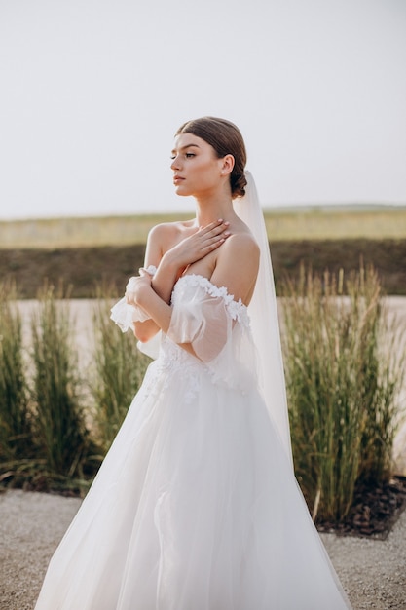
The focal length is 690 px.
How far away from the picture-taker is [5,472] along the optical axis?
5328 millimetres

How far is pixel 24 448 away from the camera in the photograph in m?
5.45

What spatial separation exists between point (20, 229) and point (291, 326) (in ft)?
114

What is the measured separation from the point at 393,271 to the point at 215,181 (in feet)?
80.3

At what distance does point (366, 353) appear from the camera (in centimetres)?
441

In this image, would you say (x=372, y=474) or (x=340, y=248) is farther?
(x=340, y=248)

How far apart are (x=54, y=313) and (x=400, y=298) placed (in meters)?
17.6

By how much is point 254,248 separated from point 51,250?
93.1 ft

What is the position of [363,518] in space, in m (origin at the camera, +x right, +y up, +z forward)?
(0.98, -1.31, 4.23)

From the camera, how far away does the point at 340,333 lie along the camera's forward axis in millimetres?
4398

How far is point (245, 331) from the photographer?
8.71 ft

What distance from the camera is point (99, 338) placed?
5234 mm

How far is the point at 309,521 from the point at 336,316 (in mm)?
2022

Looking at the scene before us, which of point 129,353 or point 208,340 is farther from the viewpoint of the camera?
point 129,353

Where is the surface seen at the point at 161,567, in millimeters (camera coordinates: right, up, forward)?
(-144, -901, 2377)

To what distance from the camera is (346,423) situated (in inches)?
167

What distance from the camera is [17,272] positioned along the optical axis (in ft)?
93.7

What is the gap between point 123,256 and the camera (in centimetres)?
3006

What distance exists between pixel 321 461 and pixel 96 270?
25.4 metres

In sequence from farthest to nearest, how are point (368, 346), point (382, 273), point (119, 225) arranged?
point (119, 225) → point (382, 273) → point (368, 346)

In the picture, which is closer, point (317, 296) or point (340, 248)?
point (317, 296)

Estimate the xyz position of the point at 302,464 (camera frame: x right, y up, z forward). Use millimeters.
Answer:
(628, -1006, 4375)

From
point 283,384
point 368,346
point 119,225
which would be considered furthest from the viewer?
point 119,225
